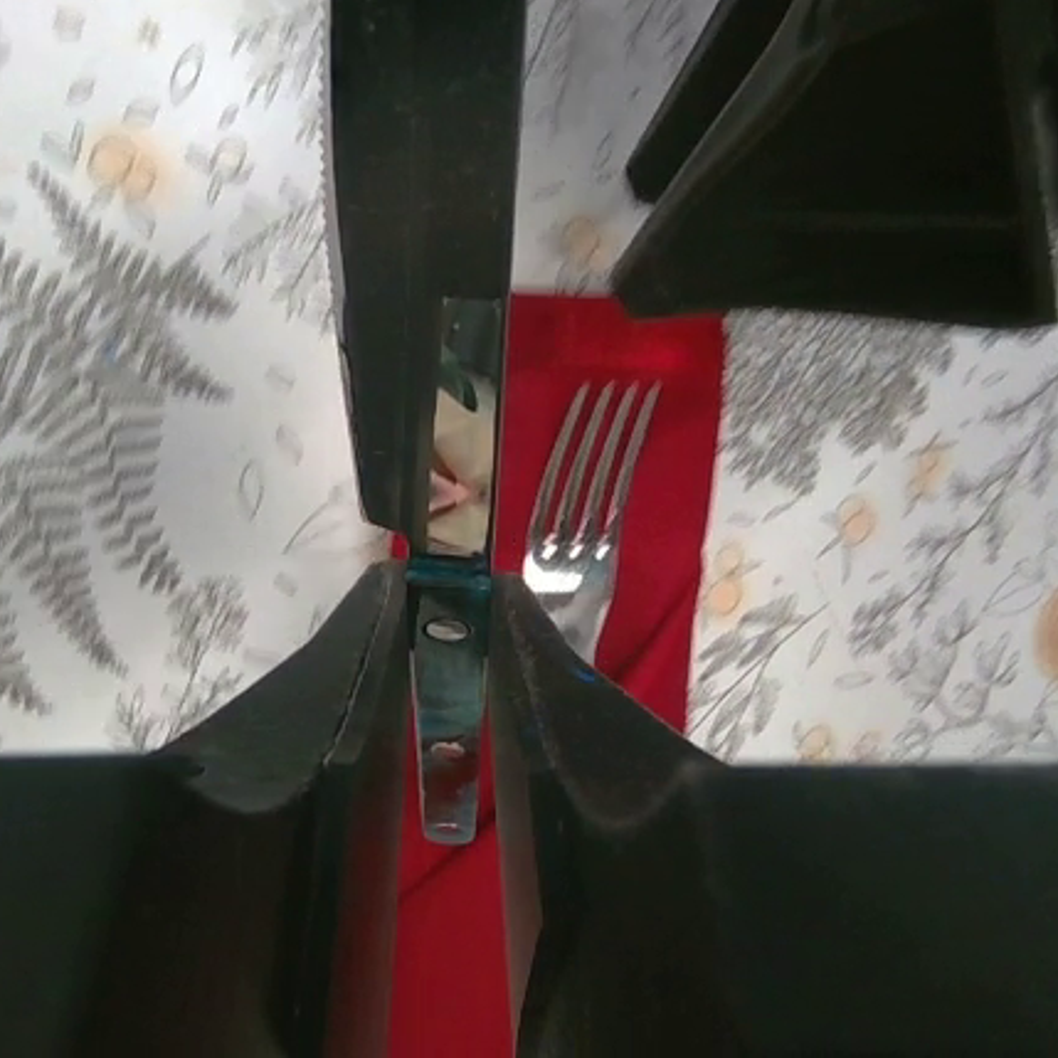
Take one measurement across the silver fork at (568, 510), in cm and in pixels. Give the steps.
Actual size ≈ 2.2 cm
Edges: (536, 503), (621, 523)
Apparent size = √((621 − 536)² + (523 − 503)²) = 87 px
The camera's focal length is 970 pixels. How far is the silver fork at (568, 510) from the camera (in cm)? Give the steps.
Distance = focal length × actual size / apparent size = 970 × 2.2 / 87 = 24.5 cm
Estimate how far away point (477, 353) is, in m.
0.114
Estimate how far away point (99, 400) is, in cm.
20.9
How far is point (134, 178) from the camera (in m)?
0.204
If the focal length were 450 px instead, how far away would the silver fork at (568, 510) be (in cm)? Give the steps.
Distance = focal length × actual size / apparent size = 450 × 2.2 / 87 = 11.4 cm
